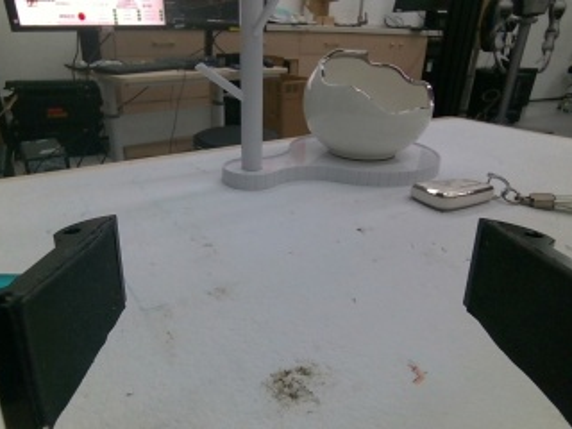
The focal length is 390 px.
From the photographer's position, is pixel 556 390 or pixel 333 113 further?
pixel 333 113

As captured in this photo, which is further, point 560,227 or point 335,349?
point 560,227

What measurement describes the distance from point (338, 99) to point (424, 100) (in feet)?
0.350

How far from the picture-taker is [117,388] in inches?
6.13

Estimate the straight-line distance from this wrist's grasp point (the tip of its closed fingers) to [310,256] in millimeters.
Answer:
150

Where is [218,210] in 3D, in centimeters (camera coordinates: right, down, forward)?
(-5.7, -0.4, 32.2)

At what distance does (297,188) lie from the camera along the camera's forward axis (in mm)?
376

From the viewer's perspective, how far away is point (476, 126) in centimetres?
67.6

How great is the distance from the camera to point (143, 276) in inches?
9.04

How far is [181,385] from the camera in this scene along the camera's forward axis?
0.160 m

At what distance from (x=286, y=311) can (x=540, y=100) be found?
545.0cm

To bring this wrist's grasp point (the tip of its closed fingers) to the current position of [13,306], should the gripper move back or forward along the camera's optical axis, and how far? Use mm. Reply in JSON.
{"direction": "back", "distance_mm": 61}

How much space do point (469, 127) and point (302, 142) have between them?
334mm

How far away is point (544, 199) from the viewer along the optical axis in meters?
0.352

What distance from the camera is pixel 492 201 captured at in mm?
369

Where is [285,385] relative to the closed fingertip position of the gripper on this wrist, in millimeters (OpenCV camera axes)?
(-1, 65, 50)

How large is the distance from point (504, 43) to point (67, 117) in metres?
3.361

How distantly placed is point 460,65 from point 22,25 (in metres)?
1.611

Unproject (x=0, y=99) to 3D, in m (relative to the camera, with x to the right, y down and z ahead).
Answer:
(-1.706, -0.691, 2.179)

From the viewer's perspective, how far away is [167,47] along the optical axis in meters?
2.292

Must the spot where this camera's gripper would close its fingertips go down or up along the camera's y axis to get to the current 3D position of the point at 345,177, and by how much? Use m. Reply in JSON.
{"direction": "up", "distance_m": 0.044}

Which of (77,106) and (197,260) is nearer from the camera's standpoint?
(197,260)

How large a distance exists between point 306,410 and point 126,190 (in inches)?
10.71

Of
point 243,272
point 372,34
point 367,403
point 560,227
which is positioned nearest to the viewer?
point 367,403

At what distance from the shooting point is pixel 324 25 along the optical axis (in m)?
2.654

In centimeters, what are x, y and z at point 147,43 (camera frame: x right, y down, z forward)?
(-83.7, -103.0, 227.4)

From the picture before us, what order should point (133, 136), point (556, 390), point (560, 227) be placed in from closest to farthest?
1. point (556, 390)
2. point (560, 227)
3. point (133, 136)
